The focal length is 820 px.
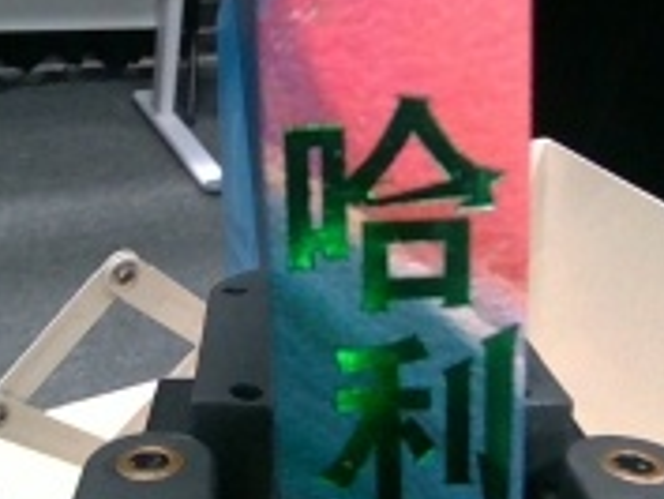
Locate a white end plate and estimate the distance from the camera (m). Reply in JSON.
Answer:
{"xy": [662, 313], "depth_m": 0.307}

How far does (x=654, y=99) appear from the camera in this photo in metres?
1.192

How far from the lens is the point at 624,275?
316 mm

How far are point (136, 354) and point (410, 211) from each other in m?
1.393

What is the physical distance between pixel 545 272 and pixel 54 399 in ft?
3.589

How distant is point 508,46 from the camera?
61 millimetres

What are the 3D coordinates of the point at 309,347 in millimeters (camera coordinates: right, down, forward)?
(-2, 8, 63)

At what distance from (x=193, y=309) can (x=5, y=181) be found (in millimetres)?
1621

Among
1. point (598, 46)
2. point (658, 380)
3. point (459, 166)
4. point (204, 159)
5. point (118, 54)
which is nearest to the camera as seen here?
point (459, 166)

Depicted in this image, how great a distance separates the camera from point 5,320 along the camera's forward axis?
4.499ft

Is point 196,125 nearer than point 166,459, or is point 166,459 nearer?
point 166,459

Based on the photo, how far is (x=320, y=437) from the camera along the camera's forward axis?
0.064 m

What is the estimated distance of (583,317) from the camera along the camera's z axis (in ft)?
1.100

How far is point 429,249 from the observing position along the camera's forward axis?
63mm

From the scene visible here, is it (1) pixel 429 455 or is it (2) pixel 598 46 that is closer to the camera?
(1) pixel 429 455

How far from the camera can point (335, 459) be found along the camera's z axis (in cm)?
6.5

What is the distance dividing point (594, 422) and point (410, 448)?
29.9 centimetres

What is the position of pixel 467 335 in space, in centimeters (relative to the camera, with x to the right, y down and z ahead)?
(1.0, 0.7, 6.4)
